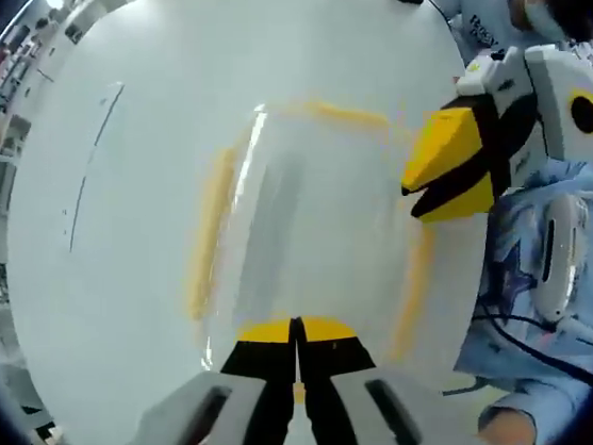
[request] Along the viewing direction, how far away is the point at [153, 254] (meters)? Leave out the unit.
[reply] 0.210
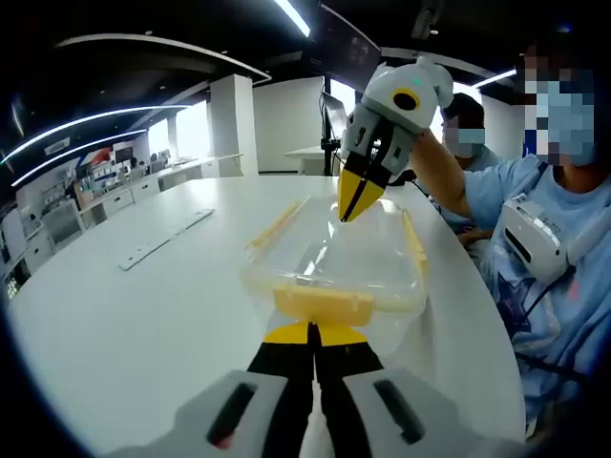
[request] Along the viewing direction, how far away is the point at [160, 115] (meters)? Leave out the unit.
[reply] 4.408
